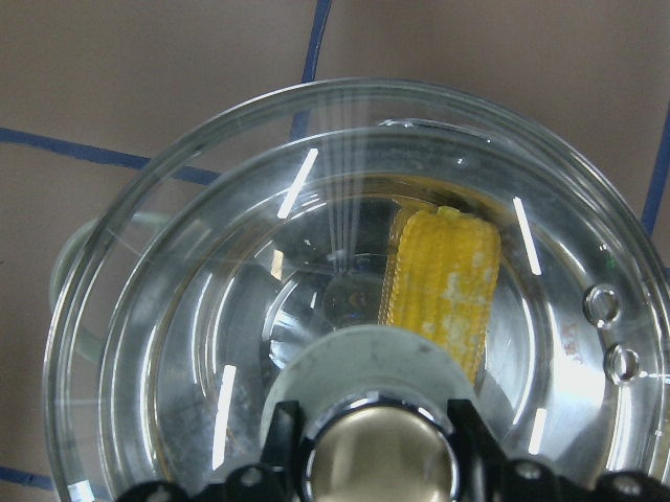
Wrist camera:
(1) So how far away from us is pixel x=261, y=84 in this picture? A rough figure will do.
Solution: Approximately 321 mm.
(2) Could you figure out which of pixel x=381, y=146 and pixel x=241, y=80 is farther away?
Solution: Pixel x=241, y=80.
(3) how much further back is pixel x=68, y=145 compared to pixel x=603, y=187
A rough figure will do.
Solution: Approximately 131 mm.
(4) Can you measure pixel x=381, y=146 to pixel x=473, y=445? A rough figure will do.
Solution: Approximately 125 mm.
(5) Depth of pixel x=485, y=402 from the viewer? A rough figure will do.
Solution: Approximately 263 mm.
